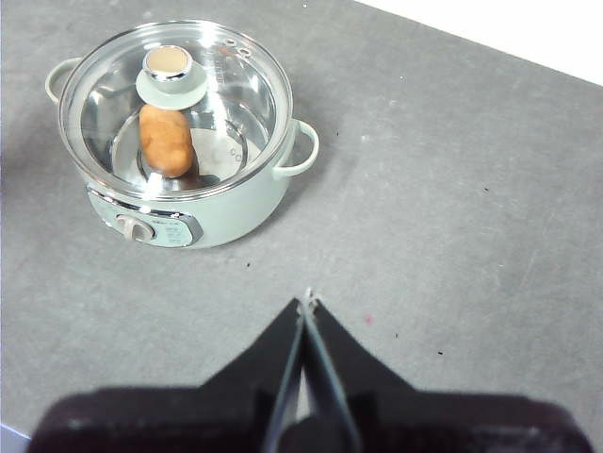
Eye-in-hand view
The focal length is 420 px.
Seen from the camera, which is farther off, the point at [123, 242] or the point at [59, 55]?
point at [59, 55]
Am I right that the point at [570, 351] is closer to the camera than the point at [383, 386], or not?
no
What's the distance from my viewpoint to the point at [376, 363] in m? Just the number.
0.091
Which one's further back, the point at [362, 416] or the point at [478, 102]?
point at [478, 102]
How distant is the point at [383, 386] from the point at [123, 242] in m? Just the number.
0.505
